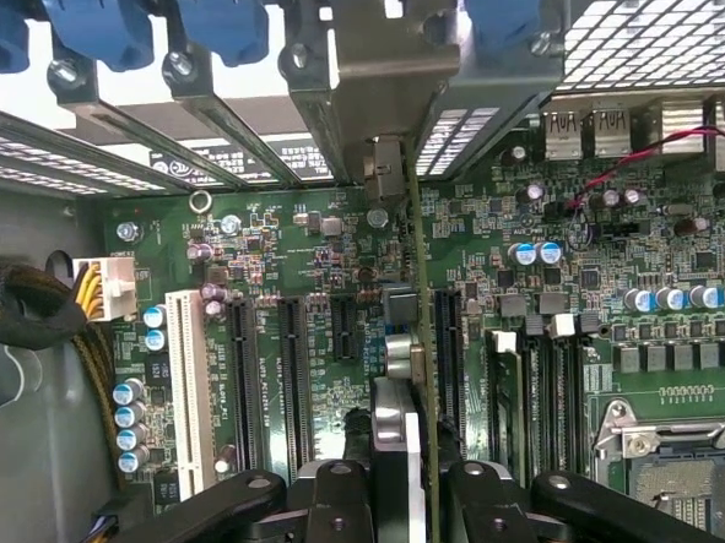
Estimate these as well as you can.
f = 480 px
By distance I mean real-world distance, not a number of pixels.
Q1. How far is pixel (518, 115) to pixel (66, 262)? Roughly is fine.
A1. 17 cm.

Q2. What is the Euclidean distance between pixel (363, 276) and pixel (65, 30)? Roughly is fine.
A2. 13 cm.

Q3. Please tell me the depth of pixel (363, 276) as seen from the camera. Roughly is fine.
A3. 19 cm.

